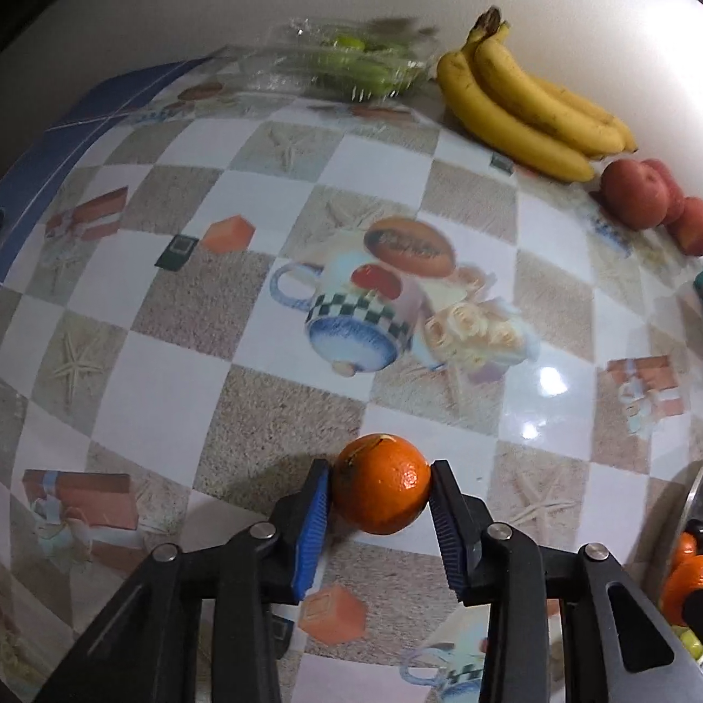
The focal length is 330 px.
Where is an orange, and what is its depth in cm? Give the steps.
Position in the image: (380, 477)
Edge pixels: (331, 484), (430, 484)
Apparent size = 430 − 331 = 99 px
Physical size ≈ 3.4 cm
Distance = focal length × physical size / apparent size = 330 × 3.4 / 99 = 11.3 cm
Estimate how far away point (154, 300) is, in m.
0.146
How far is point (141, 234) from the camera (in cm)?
15.4
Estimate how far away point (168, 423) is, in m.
0.132
